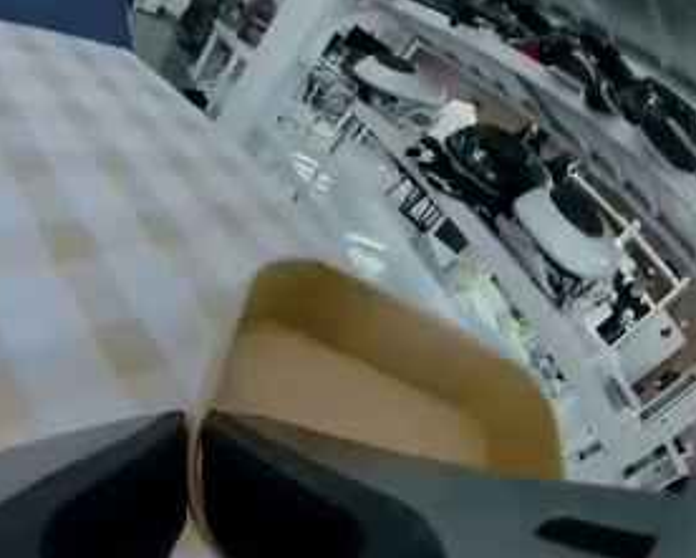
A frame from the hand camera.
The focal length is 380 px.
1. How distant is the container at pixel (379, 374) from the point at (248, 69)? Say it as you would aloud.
two thousand one hundred two millimetres
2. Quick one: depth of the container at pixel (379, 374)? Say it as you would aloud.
one hundred seventy-seven millimetres
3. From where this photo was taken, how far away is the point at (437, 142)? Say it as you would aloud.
one thousand one hundred forty-two millimetres
